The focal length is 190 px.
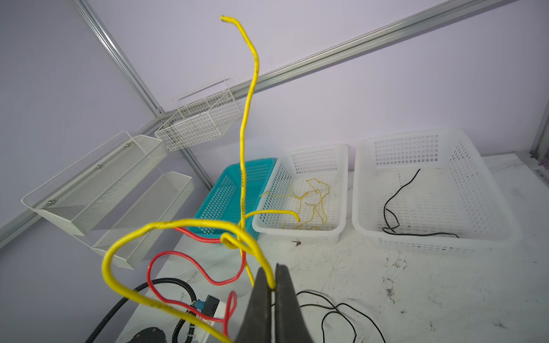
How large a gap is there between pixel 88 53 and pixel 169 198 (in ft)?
1.767

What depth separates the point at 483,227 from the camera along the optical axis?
391mm

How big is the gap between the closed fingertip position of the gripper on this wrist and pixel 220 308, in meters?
0.376

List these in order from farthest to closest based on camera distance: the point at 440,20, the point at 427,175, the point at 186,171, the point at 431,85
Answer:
the point at 186,171 → the point at 427,175 → the point at 431,85 → the point at 440,20

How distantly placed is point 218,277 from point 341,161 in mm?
538

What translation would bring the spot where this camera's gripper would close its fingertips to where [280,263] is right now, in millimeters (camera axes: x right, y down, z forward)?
(29, 212, 459)

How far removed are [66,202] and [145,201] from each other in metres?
0.212

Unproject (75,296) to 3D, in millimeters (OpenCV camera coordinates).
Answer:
(-558, 351, 549)

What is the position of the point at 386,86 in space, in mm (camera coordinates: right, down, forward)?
(322, -207, 537)

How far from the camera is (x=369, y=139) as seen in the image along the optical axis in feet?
2.080

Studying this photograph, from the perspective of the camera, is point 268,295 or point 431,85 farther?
point 431,85

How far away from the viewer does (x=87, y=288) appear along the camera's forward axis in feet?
1.878

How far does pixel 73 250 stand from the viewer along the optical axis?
1.821 feet

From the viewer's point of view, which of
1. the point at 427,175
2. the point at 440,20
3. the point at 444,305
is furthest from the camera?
the point at 427,175

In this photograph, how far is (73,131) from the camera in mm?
587

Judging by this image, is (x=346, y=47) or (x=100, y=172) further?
(x=100, y=172)

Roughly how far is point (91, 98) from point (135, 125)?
0.481 ft

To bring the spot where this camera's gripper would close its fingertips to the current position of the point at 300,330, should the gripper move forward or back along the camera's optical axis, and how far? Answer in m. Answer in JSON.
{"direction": "back", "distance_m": 0.035}

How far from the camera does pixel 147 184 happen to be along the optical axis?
2.459ft

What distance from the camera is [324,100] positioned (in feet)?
2.002

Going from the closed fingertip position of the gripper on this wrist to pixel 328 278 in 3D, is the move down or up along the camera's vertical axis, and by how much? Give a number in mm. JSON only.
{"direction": "down", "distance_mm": 210}

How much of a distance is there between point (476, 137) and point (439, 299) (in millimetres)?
450

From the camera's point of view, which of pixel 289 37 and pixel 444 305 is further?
pixel 289 37

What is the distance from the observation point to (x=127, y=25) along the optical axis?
0.638 m

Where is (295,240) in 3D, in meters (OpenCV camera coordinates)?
(0.076, 0.213, 0.586)

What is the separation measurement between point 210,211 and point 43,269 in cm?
44.5

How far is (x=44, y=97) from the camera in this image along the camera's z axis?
0.540 metres
